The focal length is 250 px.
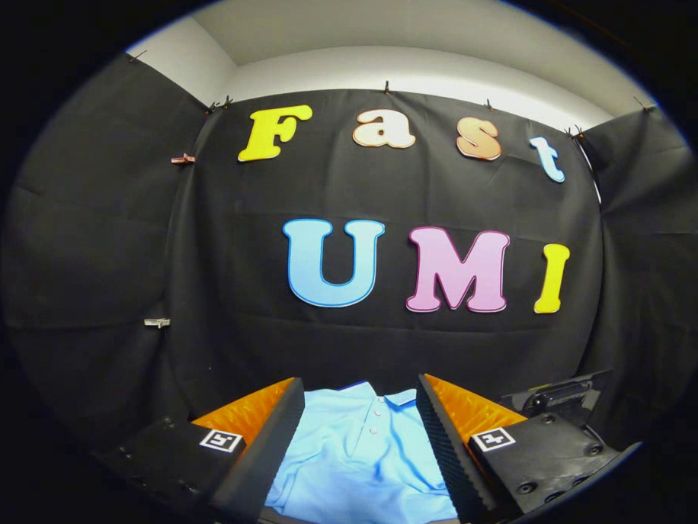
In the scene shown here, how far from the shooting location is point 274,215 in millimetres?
815

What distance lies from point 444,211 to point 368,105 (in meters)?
0.597

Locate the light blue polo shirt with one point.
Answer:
(357,456)

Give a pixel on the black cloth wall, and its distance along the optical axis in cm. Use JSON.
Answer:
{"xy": [404, 334], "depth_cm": 75.1}

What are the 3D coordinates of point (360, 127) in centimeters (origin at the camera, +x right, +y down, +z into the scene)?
(3.3, -58.3, 79.7)

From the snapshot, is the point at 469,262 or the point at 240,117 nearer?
the point at 469,262

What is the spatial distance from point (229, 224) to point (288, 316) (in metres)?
0.440

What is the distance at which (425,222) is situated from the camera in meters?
0.759

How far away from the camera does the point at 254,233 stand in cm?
82.2

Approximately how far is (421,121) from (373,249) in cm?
61.7

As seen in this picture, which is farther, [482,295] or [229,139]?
[229,139]

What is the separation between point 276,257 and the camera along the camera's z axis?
0.809 metres

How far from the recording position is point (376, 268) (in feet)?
2.535

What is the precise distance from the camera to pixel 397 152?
781mm

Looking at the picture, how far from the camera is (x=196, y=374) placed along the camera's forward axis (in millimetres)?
773

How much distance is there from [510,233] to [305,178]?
0.752 m

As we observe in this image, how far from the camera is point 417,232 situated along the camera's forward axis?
759mm

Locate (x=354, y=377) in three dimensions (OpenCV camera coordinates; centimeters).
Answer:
(1.4, 45.7, 75.9)
